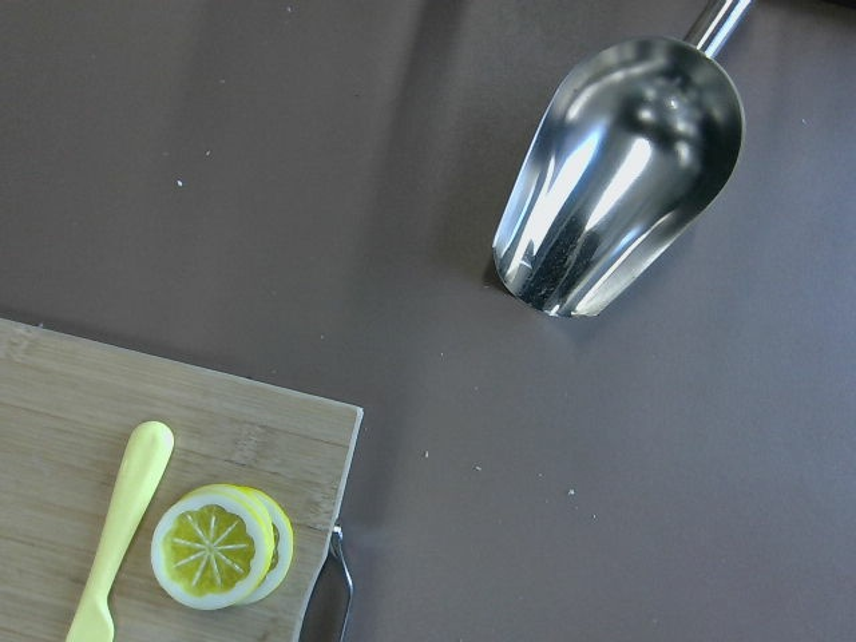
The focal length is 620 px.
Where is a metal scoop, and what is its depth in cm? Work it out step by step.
Pixel: (615, 174)
Endpoints: (547, 107), (719, 193)
Size in pixels = sqrt((719 - 547)^2 + (193 - 107)^2) = 192 px
Actual size ≈ 10.0 cm
Depth = focal length * actual size / size in pixels = 620 * 10.0 / 192 = 32.3 cm
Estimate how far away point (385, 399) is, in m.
0.342
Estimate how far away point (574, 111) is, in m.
0.321
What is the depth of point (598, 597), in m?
0.333
